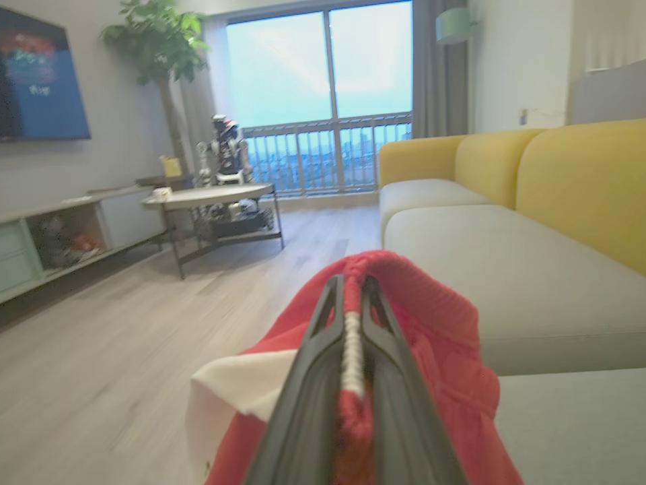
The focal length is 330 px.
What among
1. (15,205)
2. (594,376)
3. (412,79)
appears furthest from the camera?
(412,79)

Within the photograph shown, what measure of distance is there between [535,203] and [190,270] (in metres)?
1.977

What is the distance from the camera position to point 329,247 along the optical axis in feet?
7.719

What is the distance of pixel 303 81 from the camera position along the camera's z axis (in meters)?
3.899

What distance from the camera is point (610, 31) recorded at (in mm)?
1414

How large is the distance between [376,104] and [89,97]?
8.834 ft

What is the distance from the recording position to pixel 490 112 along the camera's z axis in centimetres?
263.3

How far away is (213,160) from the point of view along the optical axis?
9.428 ft

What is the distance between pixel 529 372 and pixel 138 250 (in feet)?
9.773

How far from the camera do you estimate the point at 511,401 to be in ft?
1.143

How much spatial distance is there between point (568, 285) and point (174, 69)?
3520mm

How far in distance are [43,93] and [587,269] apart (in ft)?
9.523

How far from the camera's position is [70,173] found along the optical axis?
2.365m

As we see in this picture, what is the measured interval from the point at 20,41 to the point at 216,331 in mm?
2130

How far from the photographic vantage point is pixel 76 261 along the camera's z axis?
2.036 meters

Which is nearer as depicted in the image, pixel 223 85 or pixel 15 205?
pixel 15 205

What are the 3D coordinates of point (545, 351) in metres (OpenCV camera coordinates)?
(0.377, 0.186, 0.515)

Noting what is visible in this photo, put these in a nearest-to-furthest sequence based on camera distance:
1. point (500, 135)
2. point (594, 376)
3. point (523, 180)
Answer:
1. point (594, 376)
2. point (523, 180)
3. point (500, 135)

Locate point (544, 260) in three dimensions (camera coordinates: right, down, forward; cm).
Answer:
(54.6, 4.3, 76.2)

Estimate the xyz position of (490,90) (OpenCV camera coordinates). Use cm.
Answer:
(139.1, -126.7, 265.4)

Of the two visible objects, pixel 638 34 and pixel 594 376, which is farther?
pixel 638 34

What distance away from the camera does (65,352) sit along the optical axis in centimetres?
135.8

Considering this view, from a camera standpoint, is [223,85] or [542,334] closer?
[542,334]
